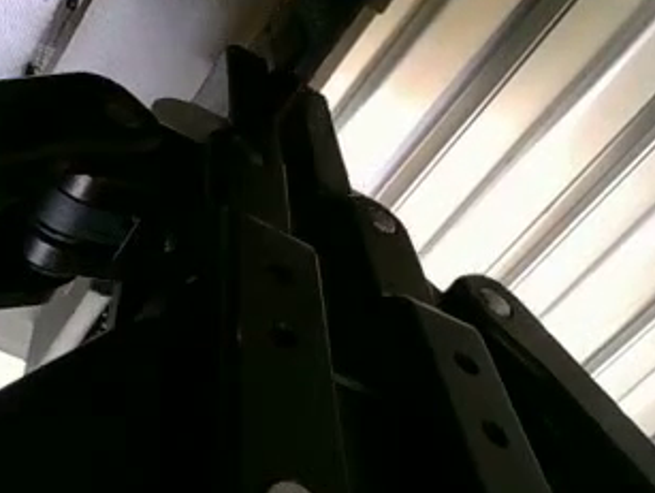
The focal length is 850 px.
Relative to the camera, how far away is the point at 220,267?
0.287 ft

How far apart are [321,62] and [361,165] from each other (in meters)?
0.05

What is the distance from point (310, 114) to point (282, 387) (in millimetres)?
71

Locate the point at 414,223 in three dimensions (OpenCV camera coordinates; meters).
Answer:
(0.019, -0.006, 0.196)

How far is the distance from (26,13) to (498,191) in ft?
0.36

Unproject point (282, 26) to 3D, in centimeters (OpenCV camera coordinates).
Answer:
(-0.8, -3.9, 14.6)

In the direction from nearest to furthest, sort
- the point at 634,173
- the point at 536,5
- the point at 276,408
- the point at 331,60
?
1. the point at 276,408
2. the point at 331,60
3. the point at 536,5
4. the point at 634,173

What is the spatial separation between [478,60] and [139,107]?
0.279ft

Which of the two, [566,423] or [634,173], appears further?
[634,173]

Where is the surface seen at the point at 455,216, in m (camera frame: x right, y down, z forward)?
(0.029, -0.007, 0.197)

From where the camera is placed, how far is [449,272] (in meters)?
0.21

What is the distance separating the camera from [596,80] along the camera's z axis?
180mm

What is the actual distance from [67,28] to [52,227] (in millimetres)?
60

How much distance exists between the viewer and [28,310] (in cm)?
18.7

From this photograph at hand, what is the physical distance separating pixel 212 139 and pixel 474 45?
7.7 centimetres

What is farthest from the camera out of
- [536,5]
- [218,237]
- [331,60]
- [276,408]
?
[536,5]

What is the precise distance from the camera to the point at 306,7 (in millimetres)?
135

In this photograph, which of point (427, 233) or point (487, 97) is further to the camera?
point (427, 233)

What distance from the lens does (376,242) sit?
4.43 inches

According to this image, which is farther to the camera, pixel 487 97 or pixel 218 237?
pixel 487 97

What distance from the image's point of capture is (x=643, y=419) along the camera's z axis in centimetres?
25.0

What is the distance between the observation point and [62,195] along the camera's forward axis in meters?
0.10

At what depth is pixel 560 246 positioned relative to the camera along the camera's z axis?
0.677ft
